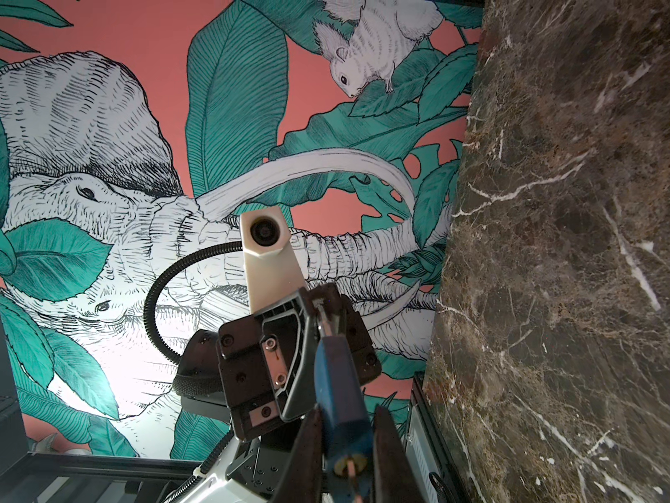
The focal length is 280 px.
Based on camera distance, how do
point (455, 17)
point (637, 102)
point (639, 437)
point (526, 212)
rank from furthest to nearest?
1. point (455, 17)
2. point (526, 212)
3. point (637, 102)
4. point (639, 437)

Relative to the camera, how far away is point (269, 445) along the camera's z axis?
9.79 inches

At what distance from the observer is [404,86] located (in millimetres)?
552

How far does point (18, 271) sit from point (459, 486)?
0.920 m

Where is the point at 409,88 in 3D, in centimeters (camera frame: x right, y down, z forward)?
(14.6, -29.5, 55.3)

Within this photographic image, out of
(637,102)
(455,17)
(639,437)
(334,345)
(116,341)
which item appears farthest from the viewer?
(116,341)

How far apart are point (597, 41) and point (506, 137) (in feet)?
0.432

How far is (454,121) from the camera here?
0.562m

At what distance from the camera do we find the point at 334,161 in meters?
0.574

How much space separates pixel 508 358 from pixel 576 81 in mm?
281

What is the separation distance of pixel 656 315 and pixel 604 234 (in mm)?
68

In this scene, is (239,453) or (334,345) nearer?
(334,345)

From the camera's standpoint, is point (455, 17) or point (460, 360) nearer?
point (460, 360)

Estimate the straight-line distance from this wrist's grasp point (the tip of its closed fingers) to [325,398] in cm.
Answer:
1.8

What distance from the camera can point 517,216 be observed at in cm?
33.6

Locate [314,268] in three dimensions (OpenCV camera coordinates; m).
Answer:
(-0.043, 0.036, 0.612)

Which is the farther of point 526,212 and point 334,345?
point 526,212

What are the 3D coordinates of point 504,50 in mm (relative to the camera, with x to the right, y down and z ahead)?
(242, -268, 402)

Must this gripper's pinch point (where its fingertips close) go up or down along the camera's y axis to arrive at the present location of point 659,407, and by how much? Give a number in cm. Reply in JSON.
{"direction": "down", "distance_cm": 4.1}

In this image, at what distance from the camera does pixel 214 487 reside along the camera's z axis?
0.276m

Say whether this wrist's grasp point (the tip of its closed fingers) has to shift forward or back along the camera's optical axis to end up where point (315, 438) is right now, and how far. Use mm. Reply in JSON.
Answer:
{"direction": "back", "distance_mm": 22}

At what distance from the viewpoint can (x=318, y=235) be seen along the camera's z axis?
0.599 meters

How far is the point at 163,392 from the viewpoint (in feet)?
2.190

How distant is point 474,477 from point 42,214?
885mm

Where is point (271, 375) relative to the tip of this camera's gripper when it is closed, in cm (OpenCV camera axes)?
(-4.1, 1.8, 7.9)

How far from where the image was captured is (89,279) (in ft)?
2.012

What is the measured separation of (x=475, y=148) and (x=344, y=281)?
343 mm
